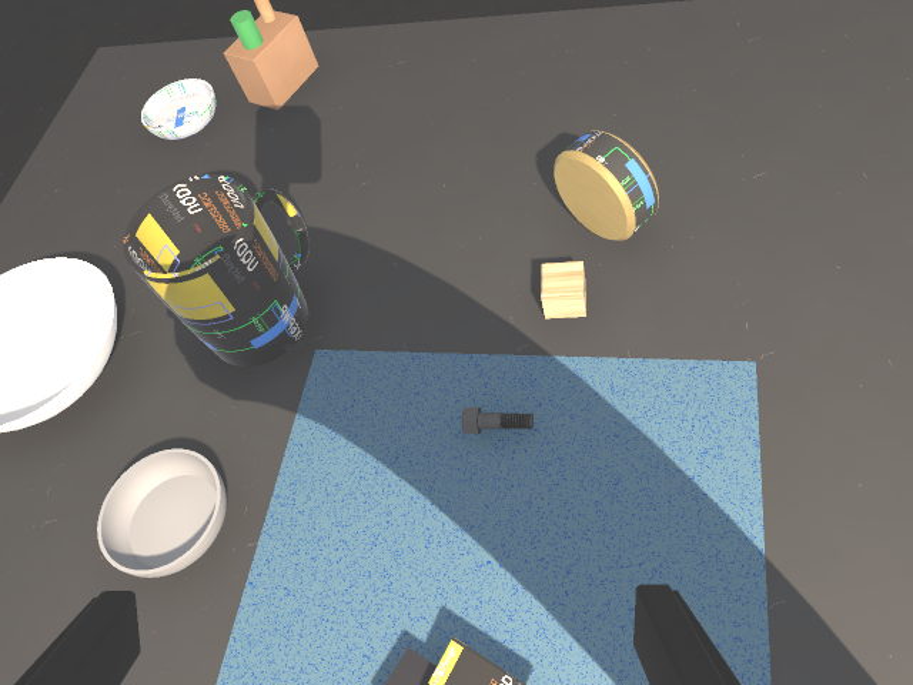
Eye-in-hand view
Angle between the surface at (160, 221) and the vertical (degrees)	0
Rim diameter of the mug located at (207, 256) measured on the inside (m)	0.091
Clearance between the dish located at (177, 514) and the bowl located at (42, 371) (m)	0.084
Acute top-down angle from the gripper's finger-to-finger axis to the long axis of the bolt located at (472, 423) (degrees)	8
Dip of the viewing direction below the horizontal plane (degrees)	55
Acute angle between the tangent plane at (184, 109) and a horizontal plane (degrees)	0
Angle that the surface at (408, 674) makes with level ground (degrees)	0
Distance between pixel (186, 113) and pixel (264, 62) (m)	0.123
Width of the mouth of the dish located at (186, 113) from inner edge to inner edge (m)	0.078
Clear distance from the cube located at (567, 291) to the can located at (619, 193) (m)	0.041
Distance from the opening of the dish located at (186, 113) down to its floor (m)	0.014
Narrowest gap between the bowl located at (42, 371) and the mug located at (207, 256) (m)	0.057
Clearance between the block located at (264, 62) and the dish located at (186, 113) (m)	0.033
